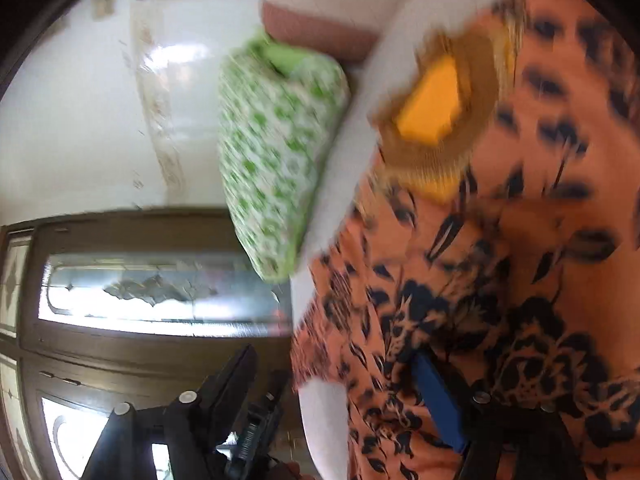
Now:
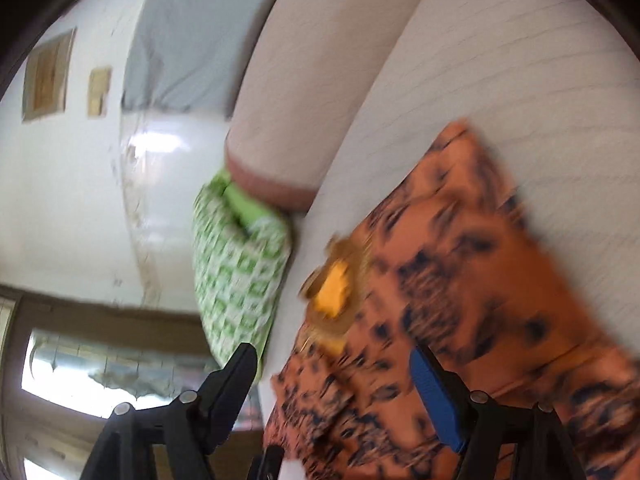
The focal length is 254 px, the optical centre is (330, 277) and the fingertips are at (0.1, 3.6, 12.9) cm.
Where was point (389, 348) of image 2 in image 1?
[580, 158]
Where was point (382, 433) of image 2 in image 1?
[557, 343]
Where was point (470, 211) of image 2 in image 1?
out of view
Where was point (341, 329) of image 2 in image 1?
[453, 153]
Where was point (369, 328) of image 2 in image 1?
[524, 130]
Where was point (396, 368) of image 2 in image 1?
[604, 195]
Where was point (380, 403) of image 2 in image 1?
[568, 272]
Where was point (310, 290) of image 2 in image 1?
[387, 114]
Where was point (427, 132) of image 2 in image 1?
out of view
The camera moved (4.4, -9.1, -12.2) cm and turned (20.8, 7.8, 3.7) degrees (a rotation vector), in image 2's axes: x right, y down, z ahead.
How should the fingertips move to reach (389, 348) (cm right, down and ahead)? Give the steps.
Match in image 1: (580, 158)
Lens distortion: too large to triangulate
Depth by eye ≈ 19.3 cm
Right of the camera ≈ 4.7 cm
Down from the camera ≈ 5.7 cm
Offset = (right, down, depth) - fingertips = (4.7, 5.7, 19.3) - (0.1, 3.6, 12.9) = (4.6, 2.1, 6.4) cm
Between the fingers? no
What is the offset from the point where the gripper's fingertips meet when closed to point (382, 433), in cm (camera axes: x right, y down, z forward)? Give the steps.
Match in image 1: (557, 343)
Lens distortion: too large to triangulate
Depth by eye ≈ 18.5 cm
Right of the camera ≈ 4.4 cm
Down from the camera ≈ 13.4 cm
Offset = (right, down, depth) - fingertips = (4.4, 13.4, 18.5) - (0.1, 3.6, 12.9) = (4.3, 9.8, 5.6) cm
Between the fingers? no
